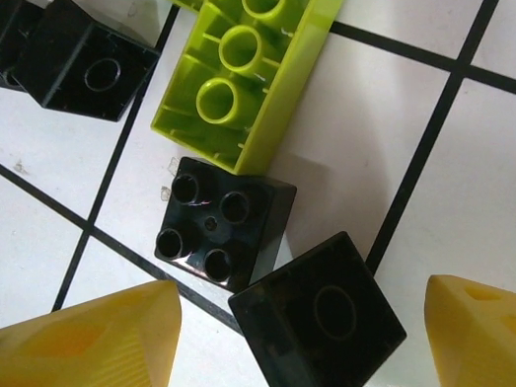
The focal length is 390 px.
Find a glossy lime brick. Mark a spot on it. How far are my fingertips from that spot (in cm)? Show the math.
Where the fingertips would meet: pixel (300, 299), depth ≈ 9.3 cm
Glossy lime brick: pixel (273, 2), depth ≈ 11.3 cm
Ahead = object depth - fingertip depth = 11.3 - 9.3 = 2.0 cm
Right of the fingertips ≈ -0.7 cm
Down from the fingertips ≈ -7.9 cm
Distance = √(ahead² + right² + down²) = √(2.0² + (-0.7)² + (-7.9)²) = 8.2 cm
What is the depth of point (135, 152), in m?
0.143
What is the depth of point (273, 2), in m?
0.113
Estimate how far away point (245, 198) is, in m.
0.103
